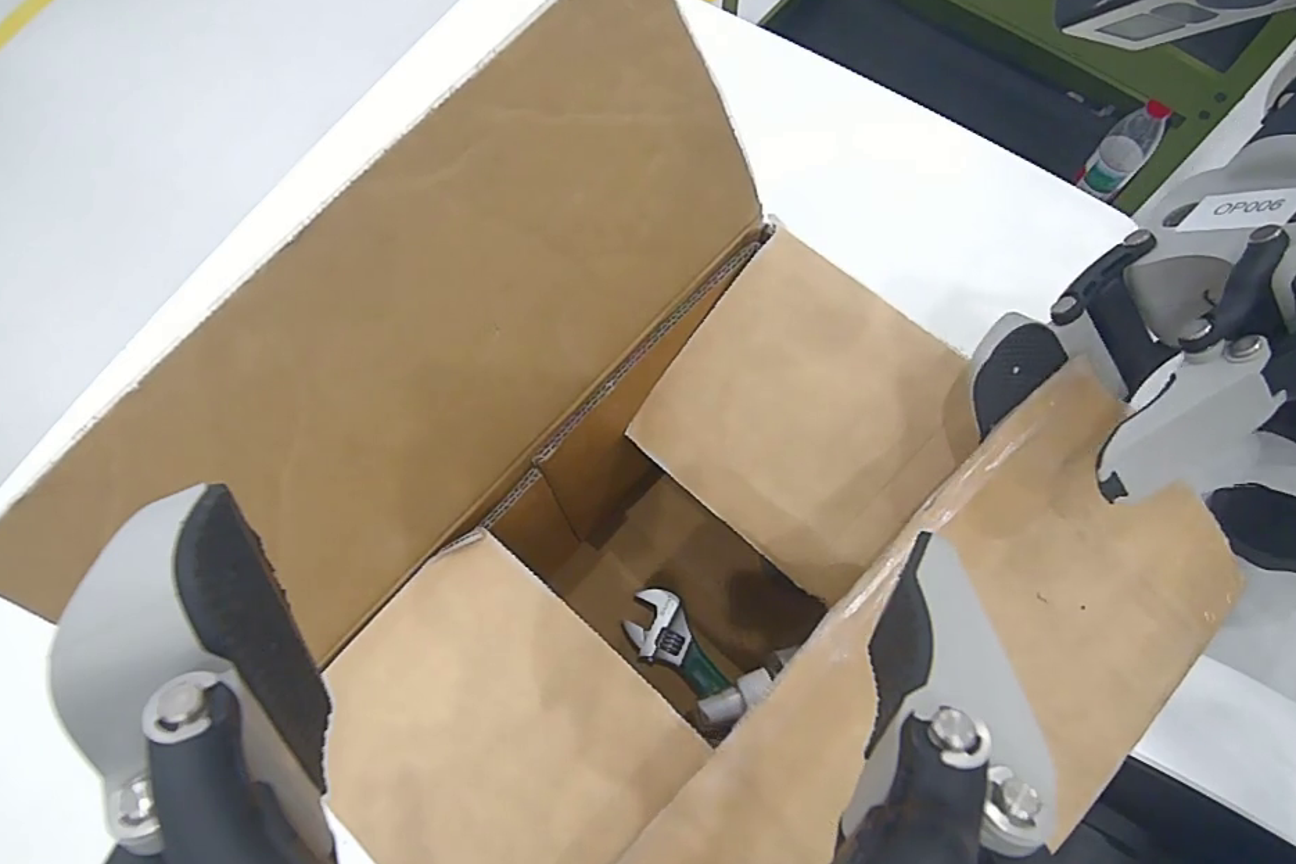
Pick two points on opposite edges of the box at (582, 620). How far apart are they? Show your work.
Actual span ≈ 30.9 cm
Edges: (364, 843), (890, 307)
Span in pixels = sqrt((890 - 364)^2 + (843 - 307)^2) = 751 px
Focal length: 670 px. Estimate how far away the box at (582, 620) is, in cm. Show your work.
Depth = focal length * actual span / span in pixels = 670 * 30.9 / 751 = 27.6 cm
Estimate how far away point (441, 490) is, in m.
0.250
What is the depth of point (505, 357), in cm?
23.3
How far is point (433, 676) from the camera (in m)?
0.260
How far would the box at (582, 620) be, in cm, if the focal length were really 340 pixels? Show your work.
Depth = focal length * actual span / span in pixels = 340 * 30.9 / 751 = 14.0 cm
